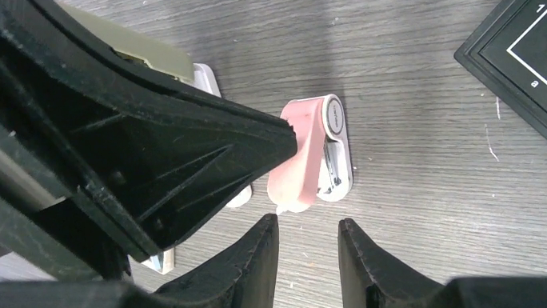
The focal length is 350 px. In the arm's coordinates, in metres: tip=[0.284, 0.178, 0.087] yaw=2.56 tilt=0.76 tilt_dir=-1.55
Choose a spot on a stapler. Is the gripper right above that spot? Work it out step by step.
Stapler: pixel (314, 174)
Where the gripper would land: (367, 182)
Offset right in the image ~ -0.014 m
Offset up in the image ~ 0.012 m
Image right, in the arm's axes = (cos(yaw), sin(yaw)) = (cos(2.56), sin(2.56)) = (-0.836, 0.549)
Image up, in the arm's axes = (-sin(yaw), cos(yaw)) = (-0.549, -0.836)
Move = offset right * image right + offset up * image up = -0.014 * (-0.836, 0.549) + 0.012 * (-0.549, -0.836) = (0.005, -0.018) m
Target = tip + move = (0.284, 0.178) + (0.005, -0.018) = (0.289, 0.160) m
Distance to move = sqrt(0.005**2 + (-0.018)**2) = 0.019 m
Lined up (within 0.02 m)? 0.019 < 0.02, so yes
